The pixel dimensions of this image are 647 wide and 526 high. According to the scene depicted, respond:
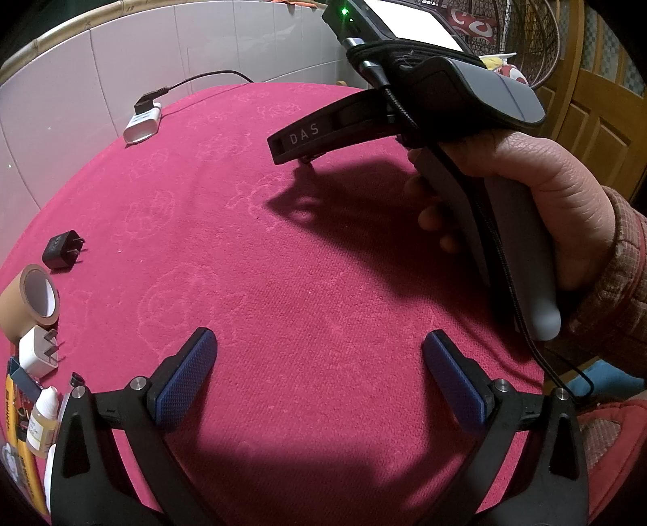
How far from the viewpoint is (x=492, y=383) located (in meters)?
0.064

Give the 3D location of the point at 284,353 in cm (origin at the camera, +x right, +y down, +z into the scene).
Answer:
(-1.6, 4.1, 11.0)

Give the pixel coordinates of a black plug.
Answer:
(61, 250)

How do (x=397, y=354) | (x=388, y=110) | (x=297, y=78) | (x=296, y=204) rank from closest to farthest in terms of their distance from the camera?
1. (x=388, y=110)
2. (x=397, y=354)
3. (x=296, y=204)
4. (x=297, y=78)

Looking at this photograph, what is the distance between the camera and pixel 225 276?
134 millimetres

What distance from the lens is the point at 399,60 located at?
71mm

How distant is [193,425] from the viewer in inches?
3.40

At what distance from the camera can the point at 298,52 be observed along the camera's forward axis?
67.9 centimetres

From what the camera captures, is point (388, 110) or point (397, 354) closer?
point (388, 110)

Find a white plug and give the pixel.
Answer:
[37,351]

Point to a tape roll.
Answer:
(30, 300)

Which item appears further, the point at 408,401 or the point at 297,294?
the point at 297,294

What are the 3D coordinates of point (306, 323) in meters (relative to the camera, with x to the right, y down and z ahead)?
(-0.007, 0.028, 0.119)

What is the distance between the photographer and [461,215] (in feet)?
0.352

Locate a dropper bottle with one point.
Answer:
[42, 421]

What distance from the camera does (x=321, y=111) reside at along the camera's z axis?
10.8 centimetres

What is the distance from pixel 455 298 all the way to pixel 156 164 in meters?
0.301

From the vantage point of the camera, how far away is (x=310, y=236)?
15.1 cm

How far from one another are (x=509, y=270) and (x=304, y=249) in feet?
0.365

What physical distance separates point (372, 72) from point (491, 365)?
0.501 feet

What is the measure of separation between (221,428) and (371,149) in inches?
9.49
